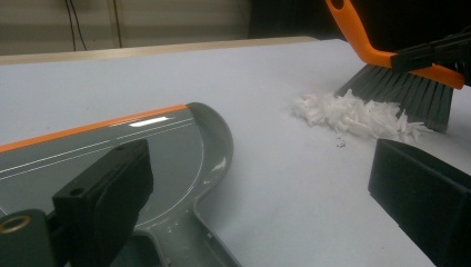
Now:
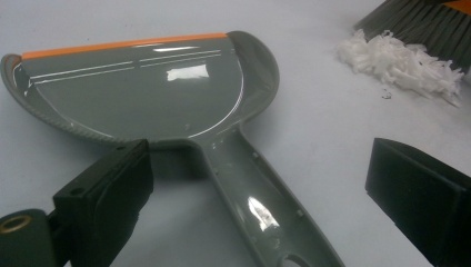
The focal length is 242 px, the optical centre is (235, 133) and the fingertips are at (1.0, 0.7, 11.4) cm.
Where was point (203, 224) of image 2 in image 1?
out of view
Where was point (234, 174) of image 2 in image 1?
[192, 257]
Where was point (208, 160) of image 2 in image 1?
[159, 250]
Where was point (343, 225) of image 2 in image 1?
out of view
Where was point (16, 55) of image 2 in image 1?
out of view
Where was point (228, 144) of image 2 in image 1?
[183, 225]
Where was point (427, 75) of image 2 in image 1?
[374, 121]
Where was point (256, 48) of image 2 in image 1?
[212, 116]
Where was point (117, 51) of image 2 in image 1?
[86, 134]
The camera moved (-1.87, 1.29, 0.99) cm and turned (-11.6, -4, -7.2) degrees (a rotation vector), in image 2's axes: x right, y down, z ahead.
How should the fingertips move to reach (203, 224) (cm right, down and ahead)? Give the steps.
Match in image 1: out of view, so can't triangulate
Estimated depth ≈ 13.0 cm
Right of the camera = (x − centre x) × depth / focal length = (203 − 235) × 13.0 / 242 = -1.7 cm
Down from the camera = (y − centre y) × depth / focal length = (224 − 133) × 13.0 / 242 = 4.9 cm
From the fingertips = (right, down, depth) − fingertips = (-1.7, 4.9, 13.0) − (1.0, 0.7, 11.4) = (-2.7, 4.2, 1.6) cm
Between the fingers? no
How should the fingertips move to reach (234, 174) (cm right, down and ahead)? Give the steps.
Match in image 1: (192, 257)
Lens distortion: small
With the camera's turn undone = (192, 257) rotated by (11.6, 4, 7.2) degrees = (201, 195)
Disparity in x = 201 − 234 = -33 px
Pixels from centre = 201 − 235 = -34 px
Depth = (focal length × move right − pixels from centre × move ahead) / disparity = (242 × (-1.87) − (-34) × 0.99) / (-33) = (-452.54 − (-33.66)) / (-33) = -418.88 / (-33) = 12.7 cm
Right of the camera = (x − centre x) × depth / focal length = (234 − 235) × 12.7 / 242 = -0.1 cm
Down from the camera = (y − centre y) × depth / focal length = (174 − 133) × 12.7 / 242 = 2.2 cm
From the fingertips = (right, down, depth) − fingertips = (-0.1, 2.2, 12.7) − (1.0, 0.7, 11.4) = (-1.1, 1.5, 1.3) cm
Between the fingers? maybe
